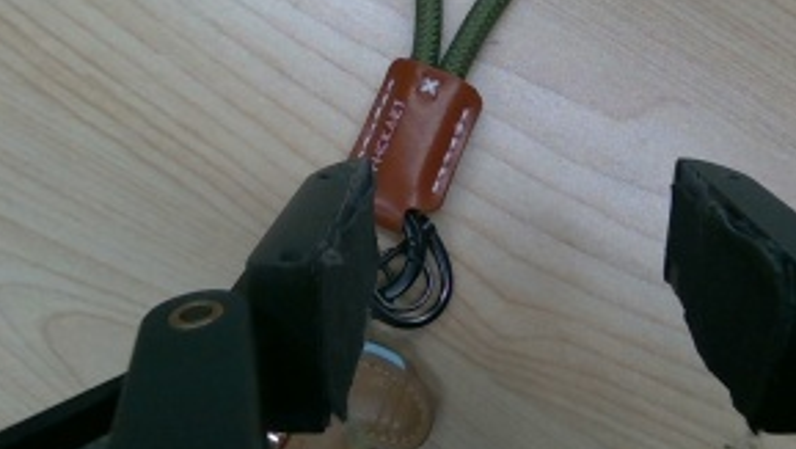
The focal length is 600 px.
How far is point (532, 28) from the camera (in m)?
0.156
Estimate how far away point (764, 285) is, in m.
0.072
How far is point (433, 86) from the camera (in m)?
0.142
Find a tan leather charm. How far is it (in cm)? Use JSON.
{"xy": [425, 108], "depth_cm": 14.1}
